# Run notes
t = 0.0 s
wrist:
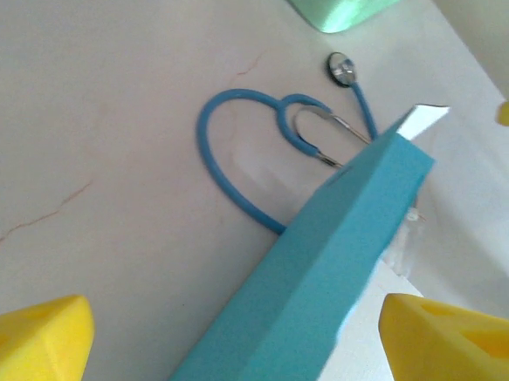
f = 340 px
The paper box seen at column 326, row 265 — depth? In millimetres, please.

About 155 millimetres.

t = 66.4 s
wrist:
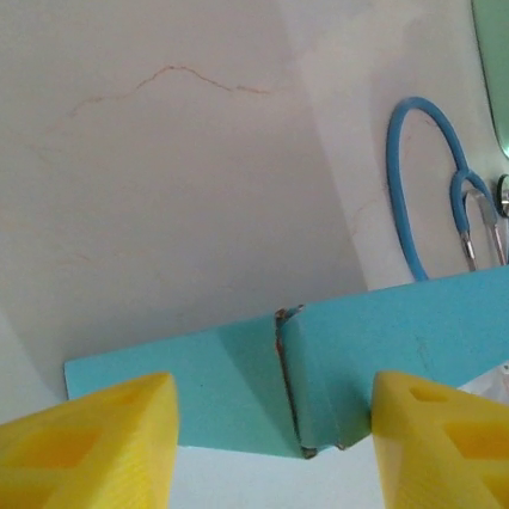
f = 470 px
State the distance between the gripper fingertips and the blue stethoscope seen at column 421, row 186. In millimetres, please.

About 327 millimetres.

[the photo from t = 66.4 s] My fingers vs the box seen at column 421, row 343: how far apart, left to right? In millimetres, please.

38 millimetres to the right.

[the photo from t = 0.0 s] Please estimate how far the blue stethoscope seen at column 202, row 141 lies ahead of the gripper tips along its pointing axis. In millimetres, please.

About 221 millimetres.

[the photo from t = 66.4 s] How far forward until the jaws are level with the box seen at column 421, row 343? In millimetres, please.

About 25 millimetres.

